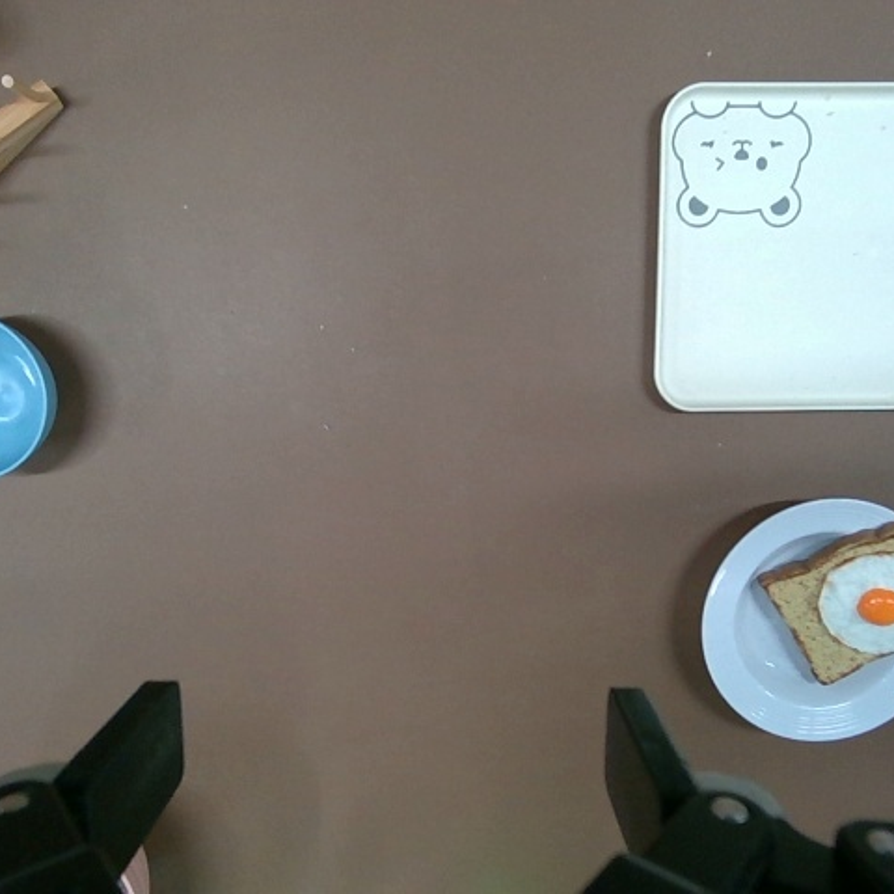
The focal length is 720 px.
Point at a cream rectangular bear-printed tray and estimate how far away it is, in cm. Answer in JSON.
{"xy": [848, 222], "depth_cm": 60.5}
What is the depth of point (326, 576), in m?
0.640
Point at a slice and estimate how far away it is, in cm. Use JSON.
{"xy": [794, 585], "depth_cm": 59.5}
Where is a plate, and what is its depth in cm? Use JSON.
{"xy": [757, 662], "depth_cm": 64.0}
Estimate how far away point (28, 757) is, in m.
0.659
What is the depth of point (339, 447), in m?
0.625
